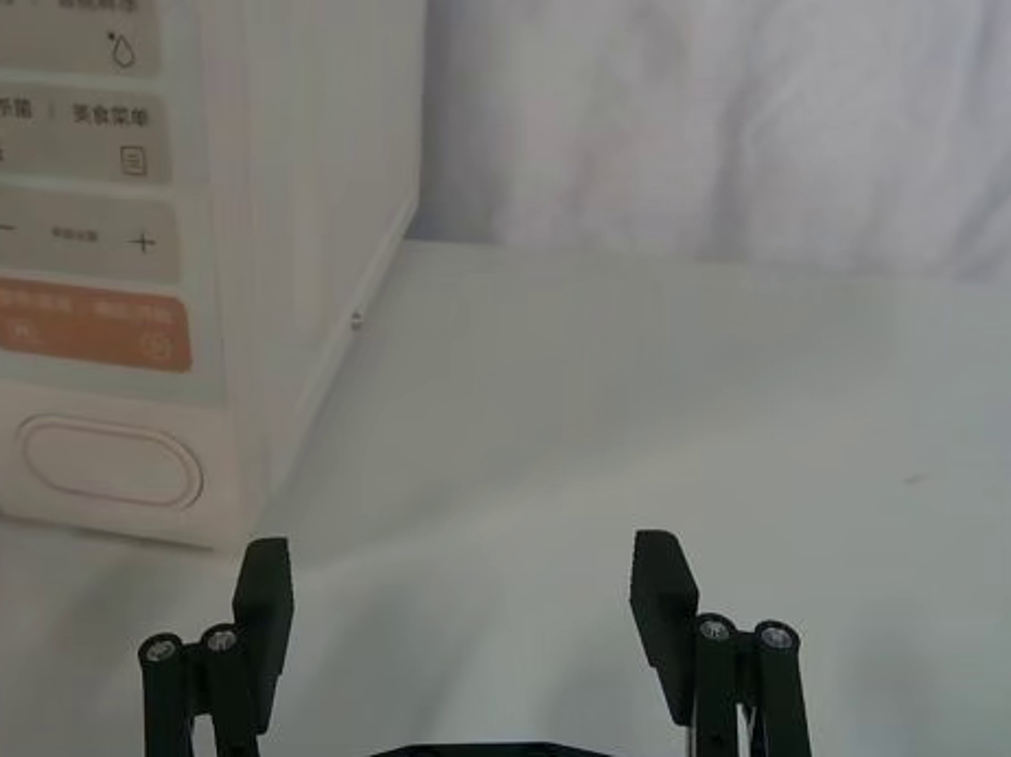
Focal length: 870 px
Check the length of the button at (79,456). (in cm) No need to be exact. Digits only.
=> 6
